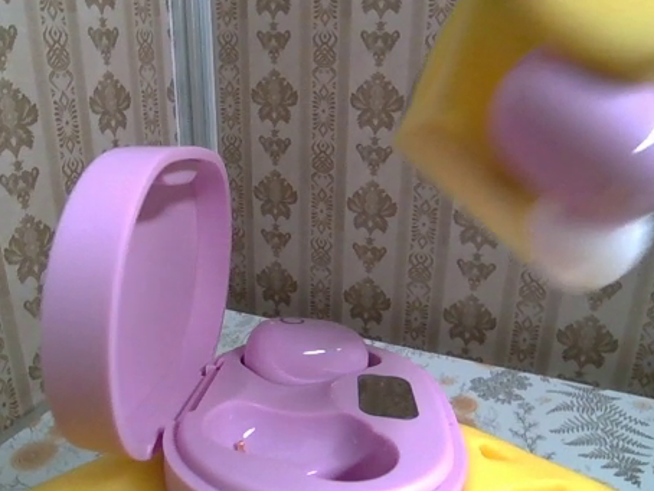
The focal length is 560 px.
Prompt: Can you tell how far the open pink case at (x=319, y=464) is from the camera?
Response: About 7.1cm

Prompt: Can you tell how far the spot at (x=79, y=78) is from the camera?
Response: About 60.2cm

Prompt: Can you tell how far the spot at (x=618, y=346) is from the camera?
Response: About 68.0cm

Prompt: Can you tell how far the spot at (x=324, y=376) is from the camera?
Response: About 8.8cm

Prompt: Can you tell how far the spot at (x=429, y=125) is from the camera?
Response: About 7.0cm

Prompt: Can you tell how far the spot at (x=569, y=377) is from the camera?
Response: About 71.5cm

